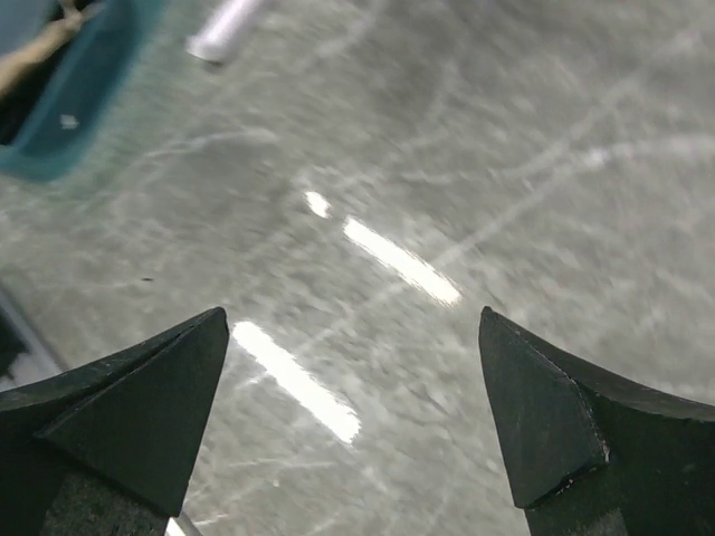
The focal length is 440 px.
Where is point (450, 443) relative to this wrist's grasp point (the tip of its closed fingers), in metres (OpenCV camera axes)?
(0.067, 0.112, 0.171)

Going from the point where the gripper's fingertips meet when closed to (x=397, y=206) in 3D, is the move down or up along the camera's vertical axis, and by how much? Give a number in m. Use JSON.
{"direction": "up", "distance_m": 0.071}

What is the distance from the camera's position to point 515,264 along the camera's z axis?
0.341m

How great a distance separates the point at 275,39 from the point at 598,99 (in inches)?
13.09

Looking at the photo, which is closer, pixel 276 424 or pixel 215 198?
pixel 276 424

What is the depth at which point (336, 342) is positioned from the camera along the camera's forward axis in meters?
0.365

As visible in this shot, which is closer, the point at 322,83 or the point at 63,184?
the point at 322,83

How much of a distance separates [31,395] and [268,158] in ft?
1.264

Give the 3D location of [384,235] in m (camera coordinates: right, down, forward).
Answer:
(0.016, -0.027, 0.379)

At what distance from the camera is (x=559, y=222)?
340 mm

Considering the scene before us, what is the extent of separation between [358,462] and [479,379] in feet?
0.370

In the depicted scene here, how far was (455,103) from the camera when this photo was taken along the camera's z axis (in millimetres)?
394

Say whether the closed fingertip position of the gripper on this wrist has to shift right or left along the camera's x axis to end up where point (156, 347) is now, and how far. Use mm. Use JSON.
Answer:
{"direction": "left", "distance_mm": 45}

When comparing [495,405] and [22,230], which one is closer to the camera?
[495,405]

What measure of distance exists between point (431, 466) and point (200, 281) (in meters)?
0.264

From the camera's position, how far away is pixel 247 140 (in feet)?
1.478

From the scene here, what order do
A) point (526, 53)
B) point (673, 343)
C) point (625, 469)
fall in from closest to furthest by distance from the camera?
point (625, 469) < point (673, 343) < point (526, 53)

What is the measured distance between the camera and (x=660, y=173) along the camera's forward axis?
0.328m

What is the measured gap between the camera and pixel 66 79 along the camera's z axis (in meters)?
0.510

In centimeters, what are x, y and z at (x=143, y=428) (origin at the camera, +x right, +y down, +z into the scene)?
(-4.9, 3.6, 9.5)

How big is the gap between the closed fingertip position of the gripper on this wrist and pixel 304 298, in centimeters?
24.0

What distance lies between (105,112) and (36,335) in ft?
0.875

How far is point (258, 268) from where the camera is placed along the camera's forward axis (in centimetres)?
40.5

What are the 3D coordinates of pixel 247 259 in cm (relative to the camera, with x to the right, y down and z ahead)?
(-11.1, -0.6, 41.1)

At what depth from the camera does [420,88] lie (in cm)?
40.8

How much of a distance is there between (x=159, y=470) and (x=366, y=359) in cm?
25.8

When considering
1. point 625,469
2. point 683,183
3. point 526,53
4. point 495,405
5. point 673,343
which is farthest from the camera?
point 526,53
